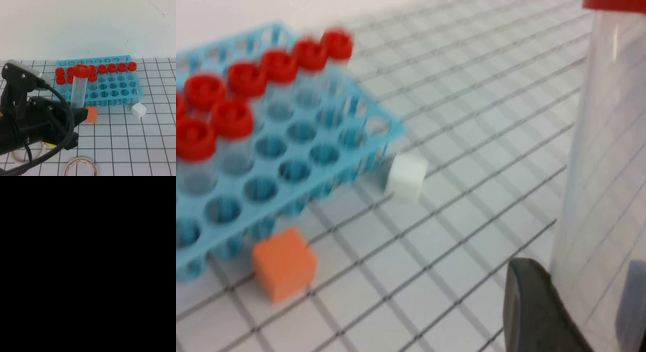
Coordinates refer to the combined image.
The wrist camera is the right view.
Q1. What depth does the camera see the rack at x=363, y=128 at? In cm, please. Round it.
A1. Approximately 42 centimetres.

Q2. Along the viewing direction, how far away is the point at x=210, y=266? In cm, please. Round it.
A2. Approximately 35 centimetres.

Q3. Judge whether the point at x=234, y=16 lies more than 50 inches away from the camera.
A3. No.

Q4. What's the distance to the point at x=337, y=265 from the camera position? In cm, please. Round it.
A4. Approximately 38 centimetres.

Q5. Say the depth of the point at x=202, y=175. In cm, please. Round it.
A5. Approximately 33 centimetres.

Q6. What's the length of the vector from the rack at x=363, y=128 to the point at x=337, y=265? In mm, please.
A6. Approximately 129 millimetres.

